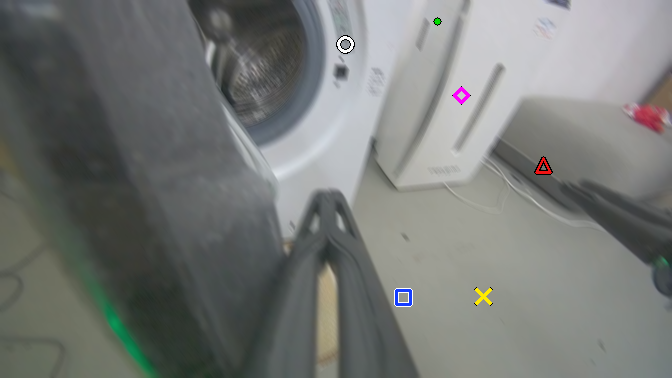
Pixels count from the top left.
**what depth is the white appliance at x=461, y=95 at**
77.0 centimeters

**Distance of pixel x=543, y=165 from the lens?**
115.4 centimeters

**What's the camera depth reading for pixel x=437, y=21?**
71.5 centimeters

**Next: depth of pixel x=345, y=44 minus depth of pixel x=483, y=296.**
-26.6 centimeters

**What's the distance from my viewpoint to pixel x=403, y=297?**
67.2 centimeters

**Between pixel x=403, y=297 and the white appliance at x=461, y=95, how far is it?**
61.4 centimeters

